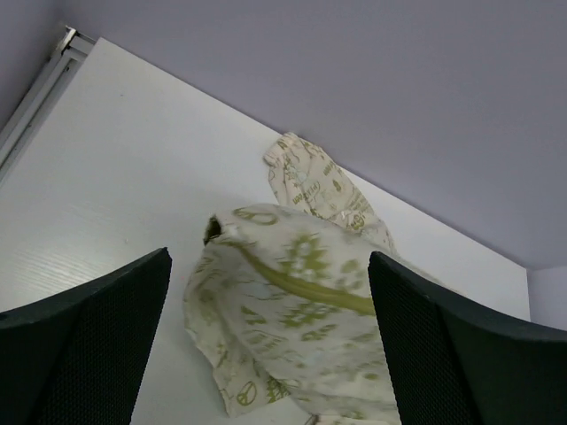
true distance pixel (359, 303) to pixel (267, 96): 39.1 cm
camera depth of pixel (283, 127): 61.5 cm
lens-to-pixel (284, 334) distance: 31.8 cm
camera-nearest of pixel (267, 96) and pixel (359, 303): Pixel (359, 303)
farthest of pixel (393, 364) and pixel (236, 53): Pixel (236, 53)
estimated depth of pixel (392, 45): 42.3 cm
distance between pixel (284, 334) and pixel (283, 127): 39.7 cm
